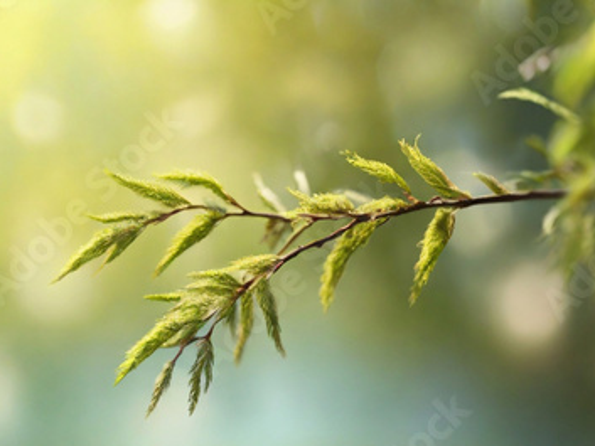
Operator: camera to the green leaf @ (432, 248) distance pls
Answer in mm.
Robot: 367mm
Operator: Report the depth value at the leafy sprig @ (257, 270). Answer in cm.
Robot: 37.1cm
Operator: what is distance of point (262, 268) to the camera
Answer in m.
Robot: 0.370m
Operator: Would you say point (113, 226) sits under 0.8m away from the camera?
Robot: Yep
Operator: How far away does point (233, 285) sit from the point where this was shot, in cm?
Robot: 36.8cm
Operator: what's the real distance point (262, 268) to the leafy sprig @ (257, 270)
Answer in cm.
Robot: 0.2cm
